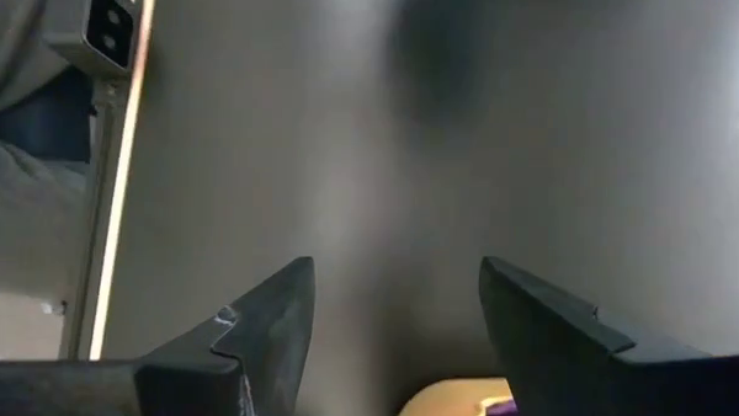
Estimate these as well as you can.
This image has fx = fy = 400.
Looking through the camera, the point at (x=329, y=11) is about 31.0 centimetres away.
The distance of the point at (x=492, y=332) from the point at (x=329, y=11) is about 28.6 centimetres.
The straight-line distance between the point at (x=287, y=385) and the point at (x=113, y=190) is 28.5 centimetres.
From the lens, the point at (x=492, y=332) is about 9.9 centimetres away.
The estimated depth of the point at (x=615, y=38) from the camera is 31.1 centimetres.
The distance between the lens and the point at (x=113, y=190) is 29.9 centimetres.
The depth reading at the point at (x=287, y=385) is 8.1 centimetres.
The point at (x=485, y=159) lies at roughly 30.0 centimetres from the camera.
